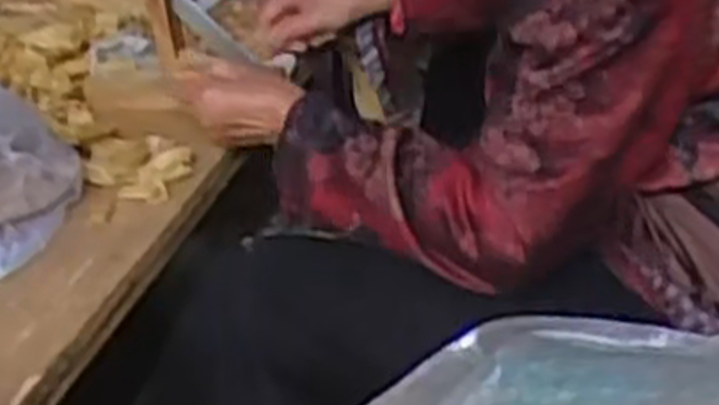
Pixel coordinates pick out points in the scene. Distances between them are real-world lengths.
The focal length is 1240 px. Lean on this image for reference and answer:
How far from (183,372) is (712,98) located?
1.376 feet

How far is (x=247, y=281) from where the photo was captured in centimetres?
87.6

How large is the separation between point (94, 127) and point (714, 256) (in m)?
0.530

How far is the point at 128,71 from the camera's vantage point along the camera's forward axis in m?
1.094

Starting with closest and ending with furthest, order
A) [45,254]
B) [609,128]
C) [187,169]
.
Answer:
[609,128]
[45,254]
[187,169]

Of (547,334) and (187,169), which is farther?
(187,169)

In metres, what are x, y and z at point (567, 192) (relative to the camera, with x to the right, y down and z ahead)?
(0.137, -0.007, 0.825)

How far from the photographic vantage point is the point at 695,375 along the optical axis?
750 mm

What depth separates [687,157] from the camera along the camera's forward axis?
865 millimetres

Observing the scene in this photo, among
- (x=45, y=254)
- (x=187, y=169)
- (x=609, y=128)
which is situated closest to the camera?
(x=609, y=128)

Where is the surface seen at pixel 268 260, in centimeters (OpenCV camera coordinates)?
(-6.5, 4.1, 88.7)

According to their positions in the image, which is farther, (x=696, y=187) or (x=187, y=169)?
(x=187, y=169)

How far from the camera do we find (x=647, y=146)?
845 millimetres

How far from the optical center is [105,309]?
0.845 metres

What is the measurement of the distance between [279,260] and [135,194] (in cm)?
14.0

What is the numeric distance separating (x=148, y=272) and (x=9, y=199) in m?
0.114

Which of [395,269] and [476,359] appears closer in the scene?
[476,359]

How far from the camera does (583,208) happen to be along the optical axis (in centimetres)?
84.7

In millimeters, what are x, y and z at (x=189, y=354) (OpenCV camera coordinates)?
(-124, 111, 909)

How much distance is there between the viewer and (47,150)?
94.2cm

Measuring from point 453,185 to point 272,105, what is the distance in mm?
192

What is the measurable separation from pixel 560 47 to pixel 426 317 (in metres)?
0.212

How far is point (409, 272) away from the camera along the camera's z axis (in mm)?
899
